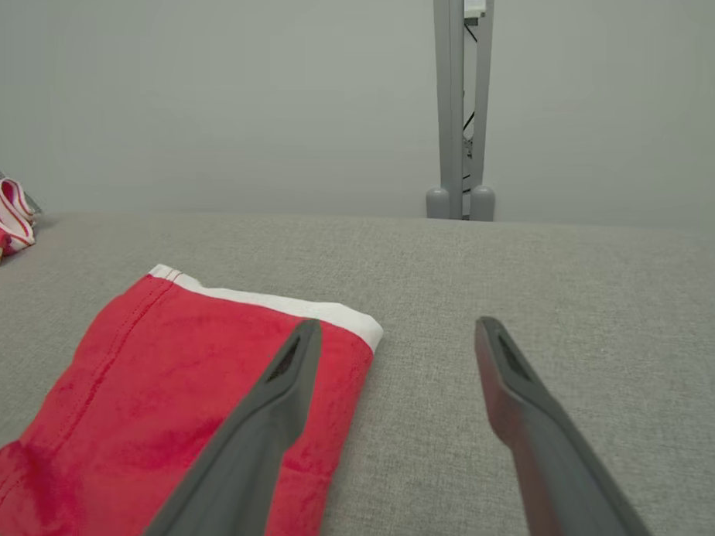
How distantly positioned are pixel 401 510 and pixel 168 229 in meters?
0.365

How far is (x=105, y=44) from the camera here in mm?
623

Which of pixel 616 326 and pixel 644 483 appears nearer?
pixel 644 483

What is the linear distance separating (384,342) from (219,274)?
0.161m

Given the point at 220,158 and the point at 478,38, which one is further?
the point at 220,158

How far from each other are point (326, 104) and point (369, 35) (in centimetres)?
11.3

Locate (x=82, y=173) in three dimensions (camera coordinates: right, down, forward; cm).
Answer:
(-56.1, -19.2, 83.7)

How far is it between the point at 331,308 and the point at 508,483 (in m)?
0.127

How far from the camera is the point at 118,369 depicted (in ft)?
0.667

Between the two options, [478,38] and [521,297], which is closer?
[521,297]

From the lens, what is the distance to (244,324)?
0.215m

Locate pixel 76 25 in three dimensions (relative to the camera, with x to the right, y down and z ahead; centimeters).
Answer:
(-41.9, -36.3, 61.5)

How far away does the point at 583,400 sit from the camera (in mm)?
189

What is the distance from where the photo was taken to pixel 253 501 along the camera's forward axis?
6.3cm

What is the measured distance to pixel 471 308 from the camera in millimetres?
252

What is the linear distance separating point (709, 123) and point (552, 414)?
590mm

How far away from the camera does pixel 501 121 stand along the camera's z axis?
531 mm

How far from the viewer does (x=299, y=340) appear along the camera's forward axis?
0.094 metres

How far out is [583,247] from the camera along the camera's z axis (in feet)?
0.959

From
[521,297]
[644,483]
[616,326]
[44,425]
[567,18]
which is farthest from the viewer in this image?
[567,18]

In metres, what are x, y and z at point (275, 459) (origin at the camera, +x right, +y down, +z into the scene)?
(-0.016, 0.037, 0.073)

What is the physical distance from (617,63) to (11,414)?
2.165ft

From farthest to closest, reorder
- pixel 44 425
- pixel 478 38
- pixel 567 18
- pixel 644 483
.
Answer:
pixel 478 38 > pixel 567 18 > pixel 44 425 > pixel 644 483
